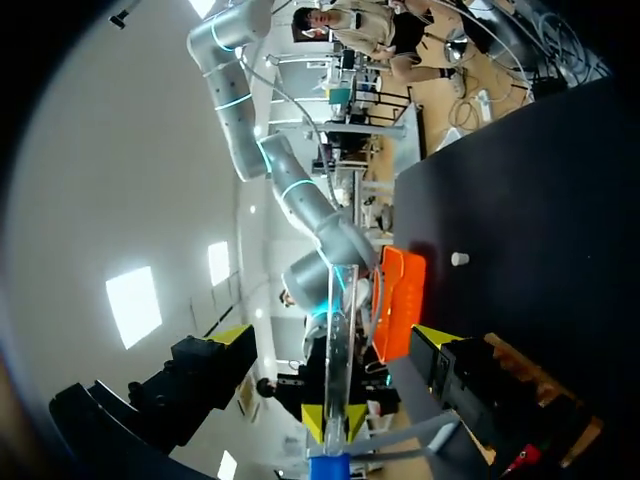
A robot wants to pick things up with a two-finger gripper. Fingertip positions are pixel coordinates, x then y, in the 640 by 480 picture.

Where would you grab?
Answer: [[461, 270], [469, 250]]

